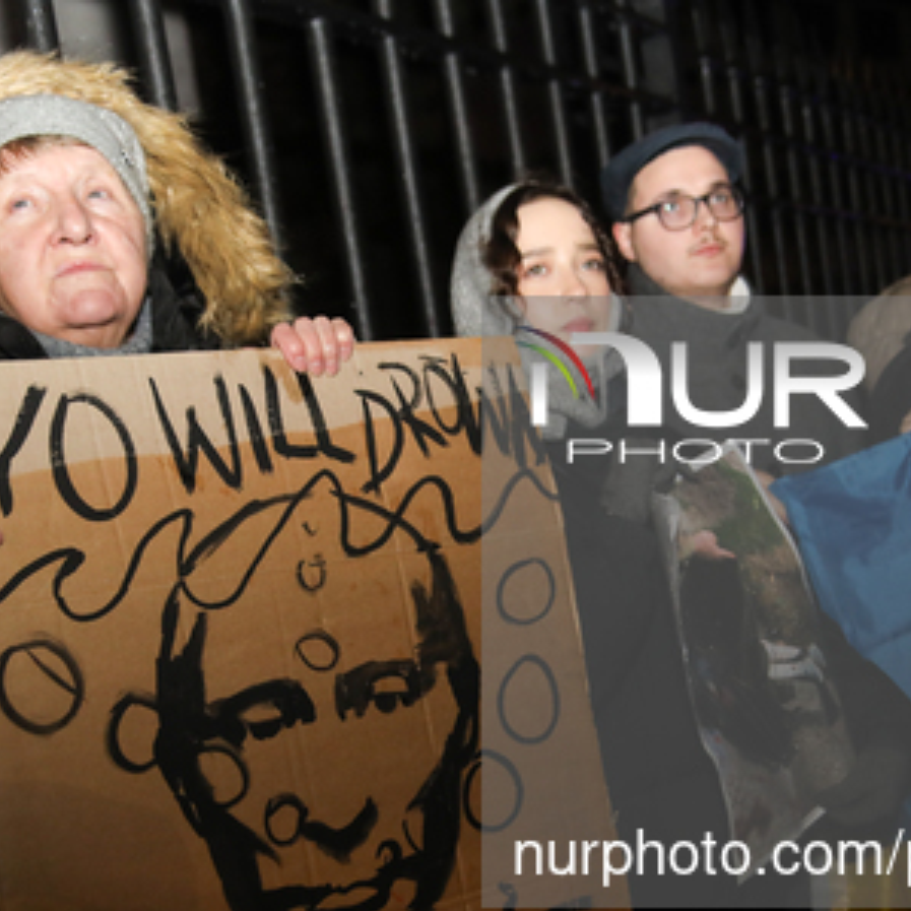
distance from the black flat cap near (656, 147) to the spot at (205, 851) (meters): 1.1
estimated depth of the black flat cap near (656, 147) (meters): 1.6
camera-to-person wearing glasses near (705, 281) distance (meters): 1.6
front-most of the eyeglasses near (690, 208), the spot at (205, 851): spot at (205, 851)
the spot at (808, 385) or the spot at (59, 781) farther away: spot at (808, 385)
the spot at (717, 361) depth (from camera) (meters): 1.5
